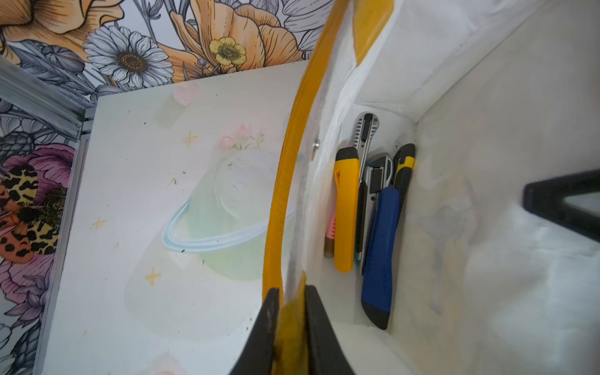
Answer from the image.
pixel 383,107 depth: 0.32 m
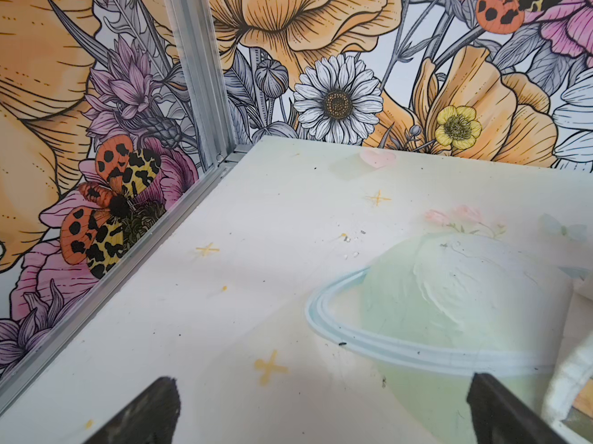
pixel 439,95 depth: 0.37 m
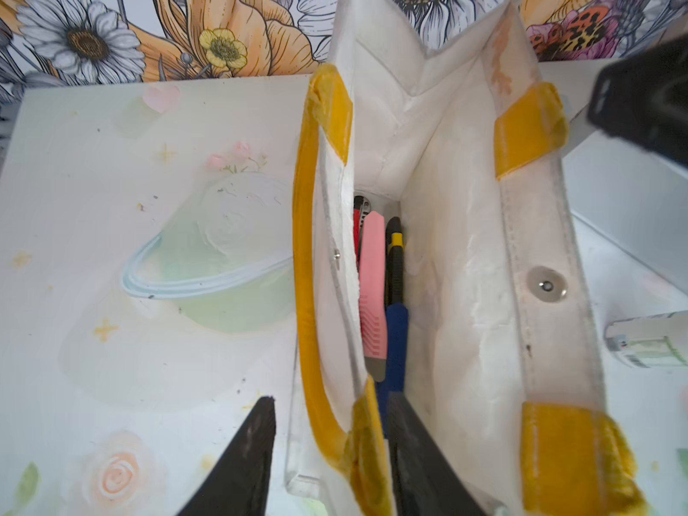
pixel 37,412 depth: 0.28 m
